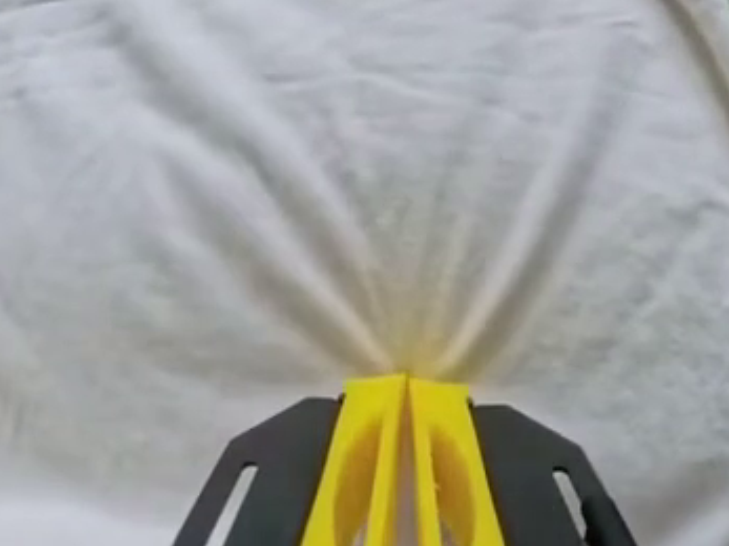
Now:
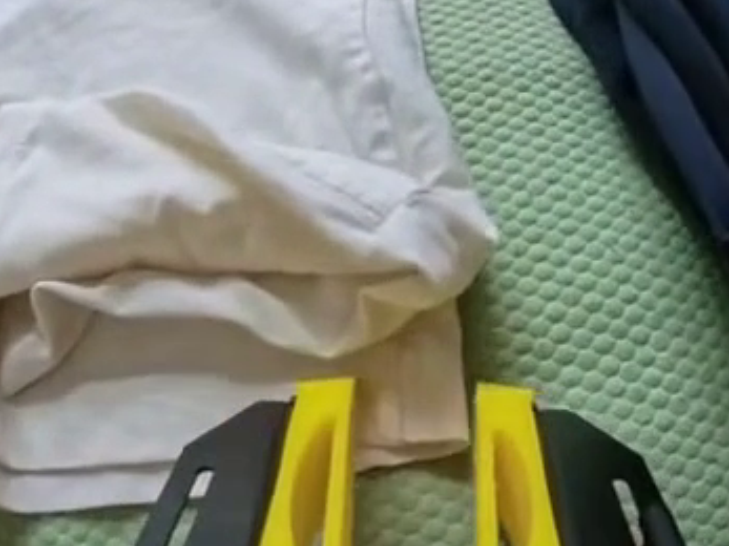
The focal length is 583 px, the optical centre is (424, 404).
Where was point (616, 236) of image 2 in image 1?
out of view
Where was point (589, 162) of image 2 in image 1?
out of view
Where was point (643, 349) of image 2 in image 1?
out of view
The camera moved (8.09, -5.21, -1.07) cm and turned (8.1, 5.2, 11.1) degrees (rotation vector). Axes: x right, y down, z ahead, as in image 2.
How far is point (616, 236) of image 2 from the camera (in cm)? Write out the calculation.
Match in image 1: out of view, so can't triangulate
Depth ≈ 19.2 cm
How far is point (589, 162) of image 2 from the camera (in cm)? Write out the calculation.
Match in image 1: out of view, so can't triangulate
Depth ≈ 20.0 cm
